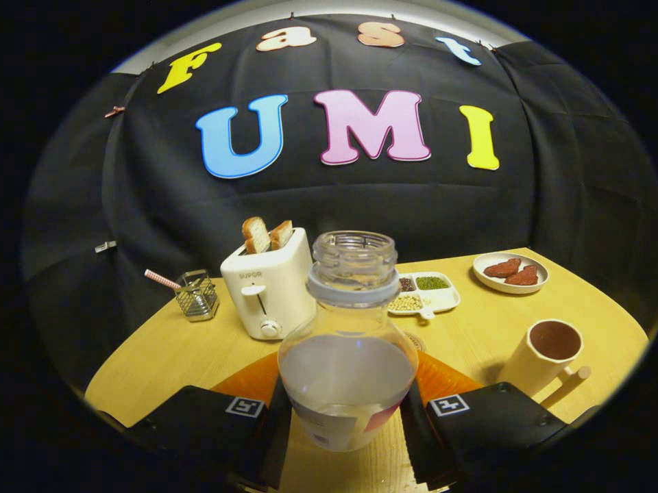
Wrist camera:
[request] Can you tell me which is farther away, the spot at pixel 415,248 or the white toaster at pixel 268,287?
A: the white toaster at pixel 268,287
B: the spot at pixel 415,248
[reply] B: the spot at pixel 415,248
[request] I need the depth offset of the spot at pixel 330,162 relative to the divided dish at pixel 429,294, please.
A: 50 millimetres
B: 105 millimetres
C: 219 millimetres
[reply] C: 219 millimetres
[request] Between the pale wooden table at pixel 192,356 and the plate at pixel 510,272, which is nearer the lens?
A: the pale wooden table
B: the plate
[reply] A: the pale wooden table
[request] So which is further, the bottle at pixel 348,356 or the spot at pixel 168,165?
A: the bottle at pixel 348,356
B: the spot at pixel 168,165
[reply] B: the spot at pixel 168,165
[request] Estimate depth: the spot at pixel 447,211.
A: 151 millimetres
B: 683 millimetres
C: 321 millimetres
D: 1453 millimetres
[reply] B: 683 millimetres
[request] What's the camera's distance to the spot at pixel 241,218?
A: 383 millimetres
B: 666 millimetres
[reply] B: 666 millimetres
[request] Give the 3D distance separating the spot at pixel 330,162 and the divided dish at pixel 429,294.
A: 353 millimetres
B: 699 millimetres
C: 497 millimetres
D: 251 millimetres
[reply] C: 497 millimetres
